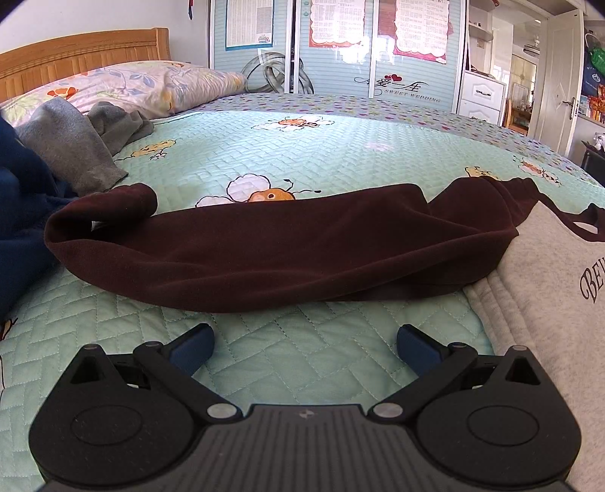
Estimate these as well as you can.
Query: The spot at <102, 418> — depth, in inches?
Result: Roughly 1.8 inches.
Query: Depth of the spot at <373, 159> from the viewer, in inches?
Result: The depth is 14.8 inches.
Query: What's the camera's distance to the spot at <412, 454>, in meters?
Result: Somewhere near 0.046 meters.
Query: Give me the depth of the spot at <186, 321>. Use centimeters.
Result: Estimated at 14.6 centimeters.
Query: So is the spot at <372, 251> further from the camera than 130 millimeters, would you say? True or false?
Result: True.
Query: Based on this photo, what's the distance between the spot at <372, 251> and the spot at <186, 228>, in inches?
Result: Estimated: 5.5 inches.
